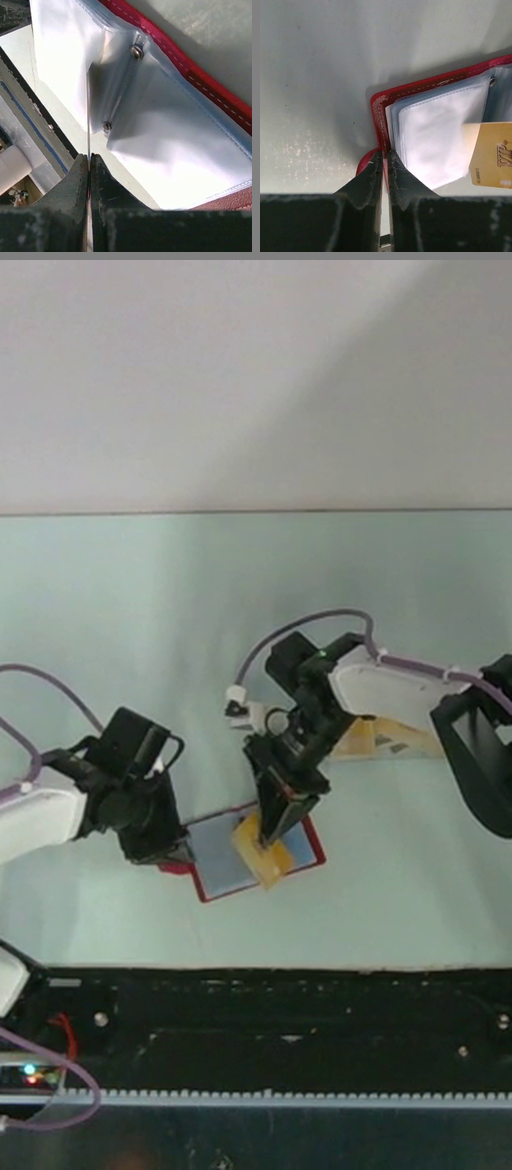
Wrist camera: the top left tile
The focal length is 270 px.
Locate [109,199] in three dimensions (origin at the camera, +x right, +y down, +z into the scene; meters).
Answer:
(-0.005, 0.023, 0.084)

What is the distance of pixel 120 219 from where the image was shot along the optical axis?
34 mm

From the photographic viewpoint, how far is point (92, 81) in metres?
0.143

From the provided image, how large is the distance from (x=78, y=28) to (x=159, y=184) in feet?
0.309

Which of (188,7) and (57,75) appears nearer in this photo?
(188,7)

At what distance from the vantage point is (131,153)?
0.160m

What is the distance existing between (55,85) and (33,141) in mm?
231

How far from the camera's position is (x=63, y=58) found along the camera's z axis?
0.493 feet

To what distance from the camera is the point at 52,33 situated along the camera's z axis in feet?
0.467

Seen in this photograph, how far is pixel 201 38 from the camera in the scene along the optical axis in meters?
0.093

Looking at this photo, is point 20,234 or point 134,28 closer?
point 20,234

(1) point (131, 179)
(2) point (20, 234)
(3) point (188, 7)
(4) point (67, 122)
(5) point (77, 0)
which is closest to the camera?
(2) point (20, 234)

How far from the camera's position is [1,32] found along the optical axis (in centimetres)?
15.0

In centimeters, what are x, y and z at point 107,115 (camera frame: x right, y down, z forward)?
(-1.1, -0.6, 15.8)

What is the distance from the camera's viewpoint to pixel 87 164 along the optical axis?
0.410 feet

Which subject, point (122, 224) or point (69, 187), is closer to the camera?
point (122, 224)

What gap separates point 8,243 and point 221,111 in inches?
3.46

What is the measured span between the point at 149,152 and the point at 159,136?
0.68 inches

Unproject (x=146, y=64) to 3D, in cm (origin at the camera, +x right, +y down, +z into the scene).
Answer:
(0.8, -2.5, 11.0)

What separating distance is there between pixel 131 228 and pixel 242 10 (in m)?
0.071

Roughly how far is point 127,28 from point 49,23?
0.055 metres

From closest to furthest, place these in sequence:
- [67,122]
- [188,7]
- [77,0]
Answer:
[188,7], [77,0], [67,122]

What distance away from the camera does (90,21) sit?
11.3cm
